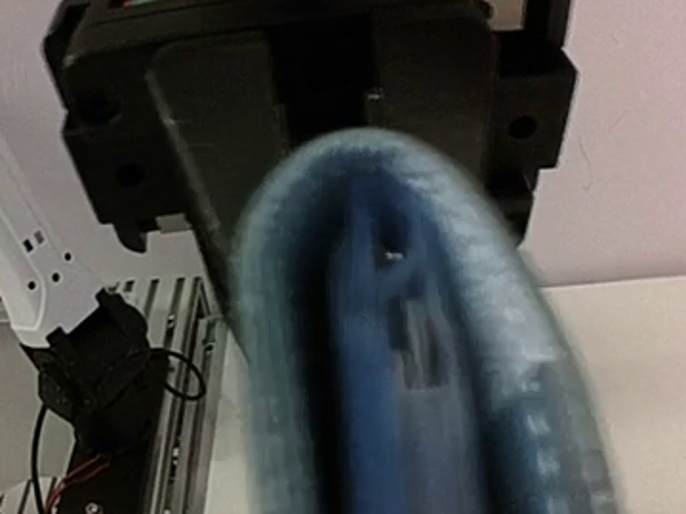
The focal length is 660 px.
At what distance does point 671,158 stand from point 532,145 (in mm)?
565

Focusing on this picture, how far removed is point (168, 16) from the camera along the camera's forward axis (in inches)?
3.96

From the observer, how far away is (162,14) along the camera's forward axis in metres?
0.101

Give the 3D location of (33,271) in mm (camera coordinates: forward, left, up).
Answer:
(407, 208, -10)

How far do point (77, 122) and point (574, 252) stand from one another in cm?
63.8

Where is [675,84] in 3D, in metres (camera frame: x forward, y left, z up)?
(0.560, -0.320, 0.163)

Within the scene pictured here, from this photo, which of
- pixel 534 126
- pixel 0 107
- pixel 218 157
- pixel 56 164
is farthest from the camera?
pixel 56 164

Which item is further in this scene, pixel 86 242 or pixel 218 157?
pixel 86 242

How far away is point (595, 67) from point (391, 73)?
52.4 cm

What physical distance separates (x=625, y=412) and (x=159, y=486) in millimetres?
409

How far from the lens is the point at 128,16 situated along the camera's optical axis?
4.02 inches

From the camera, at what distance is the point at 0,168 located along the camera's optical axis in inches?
15.33

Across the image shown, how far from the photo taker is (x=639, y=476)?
0.486 m

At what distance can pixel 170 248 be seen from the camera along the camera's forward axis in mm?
667

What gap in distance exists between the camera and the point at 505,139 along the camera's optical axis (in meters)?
0.132

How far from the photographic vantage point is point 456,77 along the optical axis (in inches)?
3.86

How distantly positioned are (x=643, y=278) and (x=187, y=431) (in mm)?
511

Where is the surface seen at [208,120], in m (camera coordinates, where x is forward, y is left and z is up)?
(0.094, 0.020, 0.020)

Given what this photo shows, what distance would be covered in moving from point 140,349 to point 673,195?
54.5 centimetres

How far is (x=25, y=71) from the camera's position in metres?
0.531

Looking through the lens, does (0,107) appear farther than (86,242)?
No

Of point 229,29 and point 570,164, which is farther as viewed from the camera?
point 570,164

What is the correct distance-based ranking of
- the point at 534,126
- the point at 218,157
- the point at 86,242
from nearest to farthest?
the point at 218,157 → the point at 534,126 → the point at 86,242
